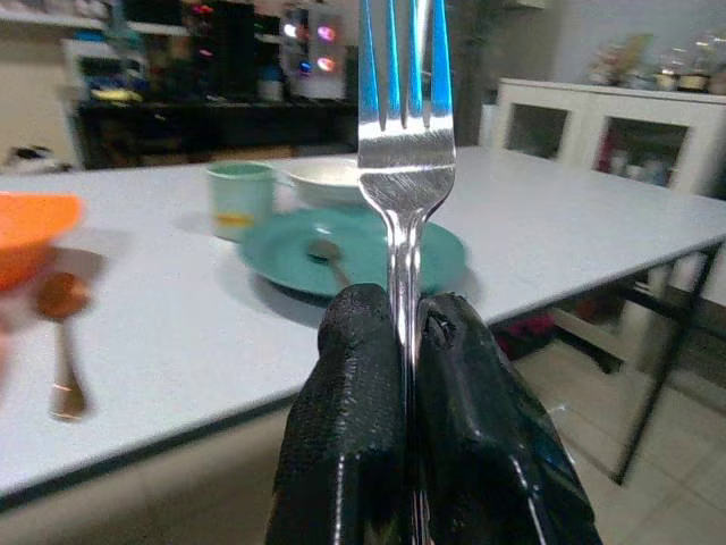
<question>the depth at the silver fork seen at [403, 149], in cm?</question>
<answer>The depth is 11.6 centimetres.</answer>
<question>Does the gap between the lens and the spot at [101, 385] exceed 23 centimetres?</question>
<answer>yes</answer>
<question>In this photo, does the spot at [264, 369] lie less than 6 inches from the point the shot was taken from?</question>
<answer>no</answer>
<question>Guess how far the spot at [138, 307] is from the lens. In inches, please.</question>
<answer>It's roughly 15.2 inches from the lens.</answer>
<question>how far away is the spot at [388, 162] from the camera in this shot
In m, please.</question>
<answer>0.115 metres, roughly.</answer>
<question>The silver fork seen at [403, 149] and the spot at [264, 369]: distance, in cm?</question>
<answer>They're about 24.4 centimetres apart.</answer>
